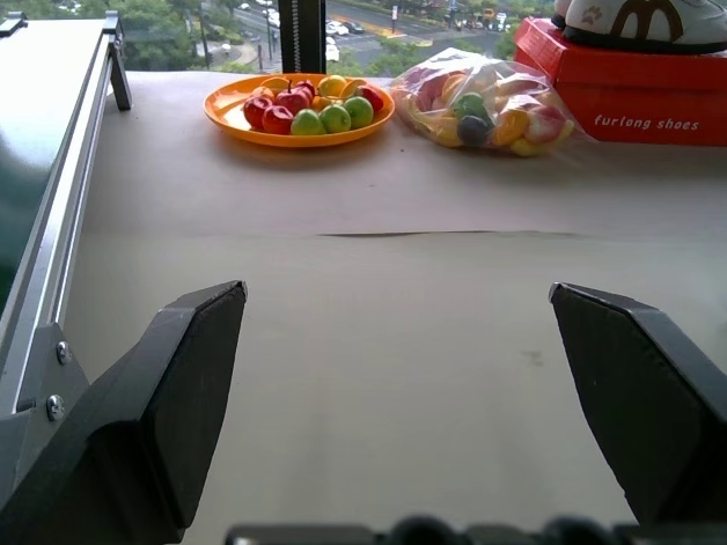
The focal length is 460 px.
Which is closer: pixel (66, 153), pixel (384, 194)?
pixel (66, 153)
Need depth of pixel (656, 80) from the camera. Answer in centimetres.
about 44.9 cm
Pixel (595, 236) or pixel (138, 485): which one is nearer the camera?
pixel (138, 485)
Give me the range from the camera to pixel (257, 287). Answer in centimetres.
about 26.9 cm
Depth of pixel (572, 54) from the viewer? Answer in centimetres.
about 43.7 cm
